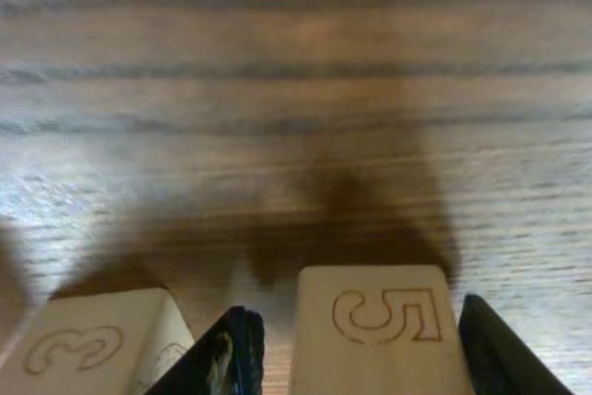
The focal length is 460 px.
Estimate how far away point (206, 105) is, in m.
0.079
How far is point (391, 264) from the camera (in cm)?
9.7
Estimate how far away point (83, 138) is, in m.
0.082
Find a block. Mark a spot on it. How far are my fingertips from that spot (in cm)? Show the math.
Where the fingertips would meet: pixel (338, 330), depth ≈ 9.5 cm
Block: pixel (378, 358), depth ≈ 7.7 cm
Forward = object depth - fingertip depth = 7.7 - 9.5 = -1.8 cm
Right of the fingertips ≈ 0.7 cm
Down from the fingertips ≈ -0.2 cm
Straight-line distance = √(forward² + right² + down²) = √((-1.8)² + 0.7² + (-0.2)²) = 1.9 cm
